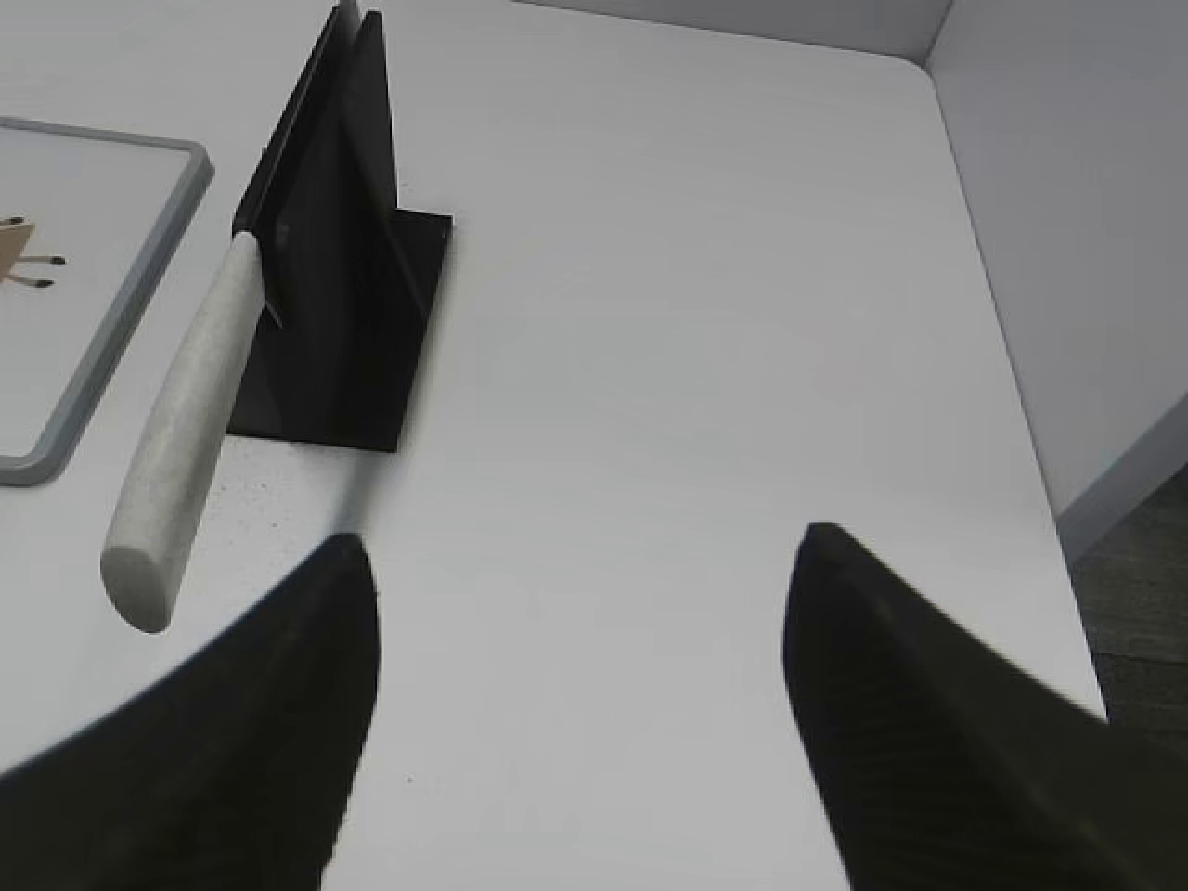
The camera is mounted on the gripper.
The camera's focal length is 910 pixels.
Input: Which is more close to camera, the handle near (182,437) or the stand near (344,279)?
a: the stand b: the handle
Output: b: the handle
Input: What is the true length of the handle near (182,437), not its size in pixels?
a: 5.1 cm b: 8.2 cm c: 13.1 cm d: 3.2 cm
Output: c: 13.1 cm
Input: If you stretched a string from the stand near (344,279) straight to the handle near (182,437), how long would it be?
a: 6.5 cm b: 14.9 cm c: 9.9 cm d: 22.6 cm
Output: b: 14.9 cm
